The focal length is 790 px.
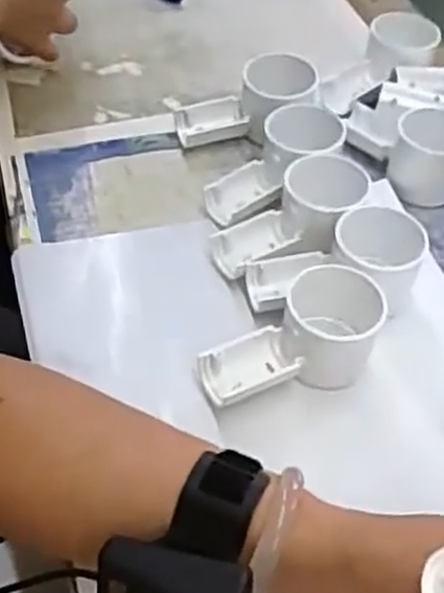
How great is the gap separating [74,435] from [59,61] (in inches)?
16.70

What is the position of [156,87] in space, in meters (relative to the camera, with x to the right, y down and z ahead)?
(-0.059, -0.184, 0.694)

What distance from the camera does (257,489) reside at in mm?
375

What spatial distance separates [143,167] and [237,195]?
0.086 meters

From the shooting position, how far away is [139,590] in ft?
1.133

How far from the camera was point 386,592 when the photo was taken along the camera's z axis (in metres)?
0.344

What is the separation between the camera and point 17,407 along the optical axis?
39.2cm

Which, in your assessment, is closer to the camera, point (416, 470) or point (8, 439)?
point (8, 439)

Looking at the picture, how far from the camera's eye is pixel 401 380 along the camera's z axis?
513 millimetres

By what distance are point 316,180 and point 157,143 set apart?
0.145 meters

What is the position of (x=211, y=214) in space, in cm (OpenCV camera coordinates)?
(-0.8, -6.0, 58.0)

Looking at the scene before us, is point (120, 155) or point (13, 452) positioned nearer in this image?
point (13, 452)

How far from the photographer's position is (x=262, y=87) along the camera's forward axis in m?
0.628

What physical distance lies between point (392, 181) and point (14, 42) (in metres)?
0.336

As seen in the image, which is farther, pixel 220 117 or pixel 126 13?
pixel 126 13

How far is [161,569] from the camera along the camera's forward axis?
345 millimetres

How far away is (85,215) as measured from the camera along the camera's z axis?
1.902ft

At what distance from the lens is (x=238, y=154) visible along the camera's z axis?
0.649 metres

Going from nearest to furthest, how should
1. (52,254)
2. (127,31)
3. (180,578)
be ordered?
(180,578) → (52,254) → (127,31)

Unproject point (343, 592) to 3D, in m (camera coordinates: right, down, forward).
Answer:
(0.054, 0.133, 0.356)

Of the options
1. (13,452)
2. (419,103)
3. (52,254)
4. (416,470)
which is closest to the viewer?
(13,452)

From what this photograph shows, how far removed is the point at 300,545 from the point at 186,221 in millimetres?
281

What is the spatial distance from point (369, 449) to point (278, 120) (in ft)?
0.854
